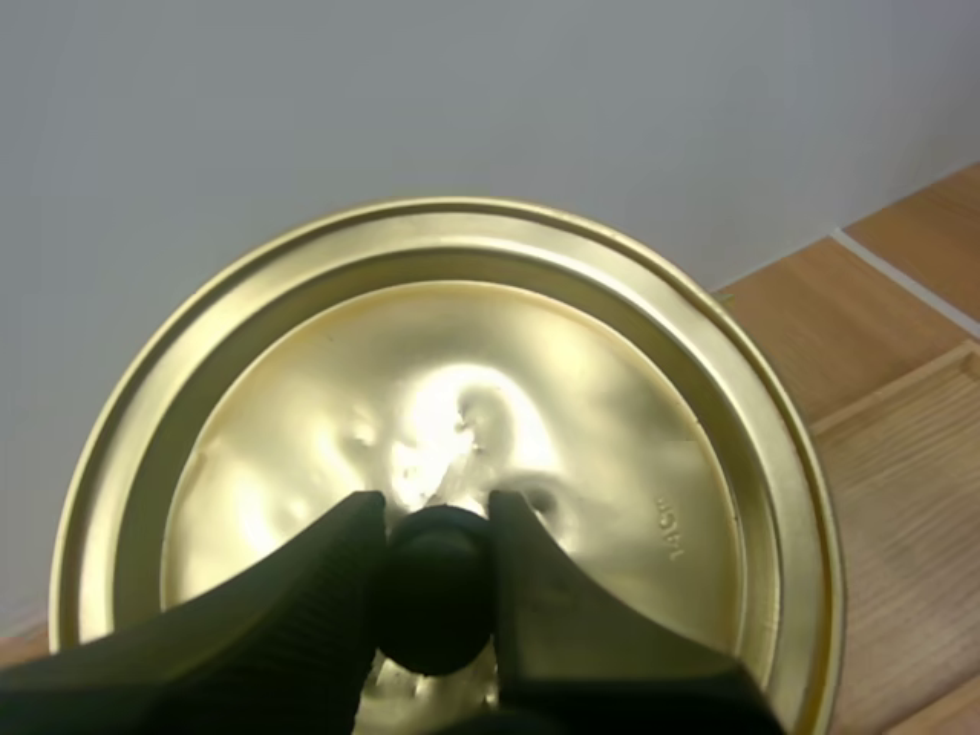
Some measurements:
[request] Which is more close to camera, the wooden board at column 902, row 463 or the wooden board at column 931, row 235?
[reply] The wooden board at column 902, row 463 is closer to the camera.
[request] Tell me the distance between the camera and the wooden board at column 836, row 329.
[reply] Estimated at 46.8 cm.
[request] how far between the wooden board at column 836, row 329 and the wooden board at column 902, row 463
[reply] Roughly 12.4 cm in a straight line.
